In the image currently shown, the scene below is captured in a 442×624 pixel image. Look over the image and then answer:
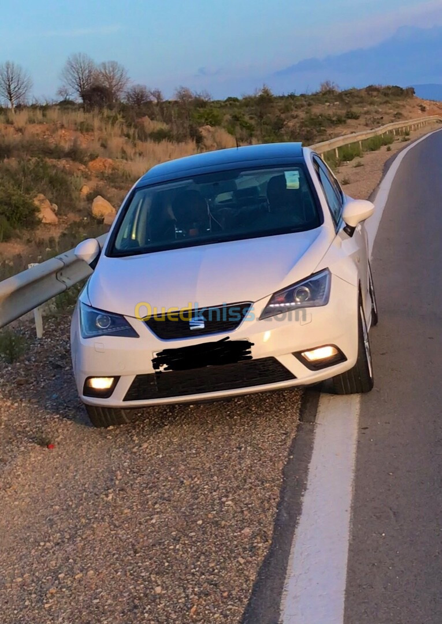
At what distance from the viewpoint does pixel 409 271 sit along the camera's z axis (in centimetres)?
875

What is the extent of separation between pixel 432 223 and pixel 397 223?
52 centimetres

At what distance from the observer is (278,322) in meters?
4.64

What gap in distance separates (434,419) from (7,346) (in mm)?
3833

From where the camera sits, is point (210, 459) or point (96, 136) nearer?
point (210, 459)

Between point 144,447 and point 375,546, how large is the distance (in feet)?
5.85

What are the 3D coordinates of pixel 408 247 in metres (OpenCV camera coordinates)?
(2.37, -0.82, 10.30)

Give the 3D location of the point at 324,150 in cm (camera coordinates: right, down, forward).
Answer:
(294, -458, 2312)

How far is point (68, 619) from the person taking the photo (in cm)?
320

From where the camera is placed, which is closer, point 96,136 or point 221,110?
point 96,136

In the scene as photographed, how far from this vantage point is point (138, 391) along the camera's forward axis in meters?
4.81

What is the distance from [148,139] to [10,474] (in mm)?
25122

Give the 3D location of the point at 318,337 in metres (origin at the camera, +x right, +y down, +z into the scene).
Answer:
(0.56, 0.15, 4.71)

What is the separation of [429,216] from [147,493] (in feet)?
31.6

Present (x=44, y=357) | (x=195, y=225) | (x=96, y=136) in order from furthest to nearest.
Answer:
(x=96, y=136) > (x=44, y=357) > (x=195, y=225)

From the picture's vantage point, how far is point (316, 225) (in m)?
5.43

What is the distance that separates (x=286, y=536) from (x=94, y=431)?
6.48ft

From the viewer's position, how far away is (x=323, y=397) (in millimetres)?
5230

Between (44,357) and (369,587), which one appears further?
(44,357)

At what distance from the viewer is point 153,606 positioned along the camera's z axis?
3203 millimetres

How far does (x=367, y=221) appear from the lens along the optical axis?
1237cm

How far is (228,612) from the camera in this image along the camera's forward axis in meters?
3.10

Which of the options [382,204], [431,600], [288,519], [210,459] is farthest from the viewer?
[382,204]
